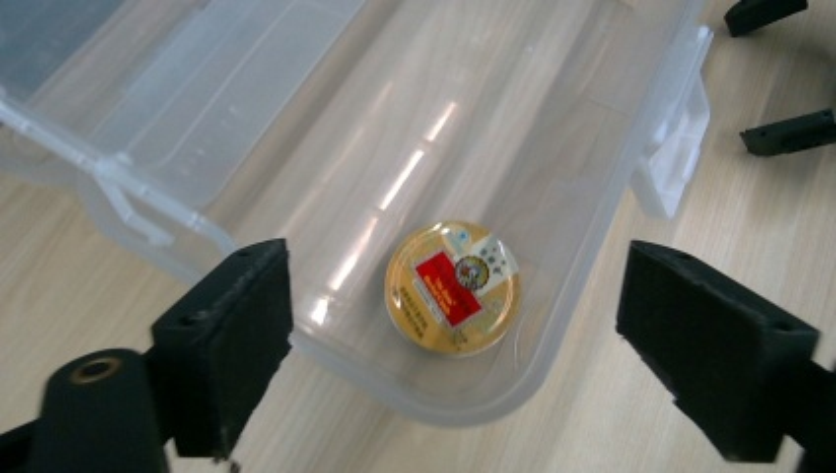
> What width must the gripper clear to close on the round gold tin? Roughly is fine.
0.07 m
